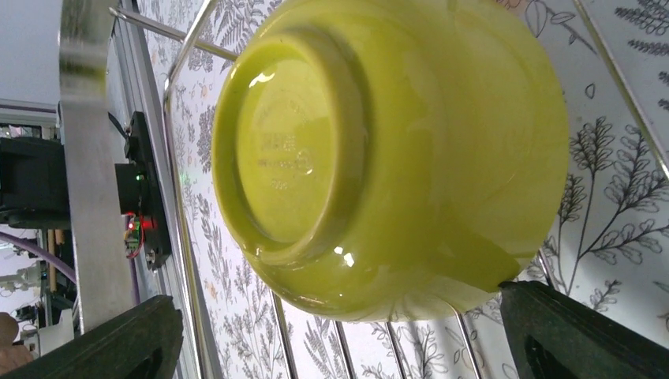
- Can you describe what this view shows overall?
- A glossy yellow-green bowl lies tipped in a metal wire rack, with its underside partly facing the camera. Behind the rack is a white surface printed with dark leafy plant drawings. Dark gripper fingers show at the lower edge, and some electronics and other clutter are on the left.
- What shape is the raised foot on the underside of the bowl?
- A round ring.
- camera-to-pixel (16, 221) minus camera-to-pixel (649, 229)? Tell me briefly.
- About 22.1 centimetres.
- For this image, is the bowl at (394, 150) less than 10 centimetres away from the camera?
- yes
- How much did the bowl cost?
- The photo can't show what the bowl cost.
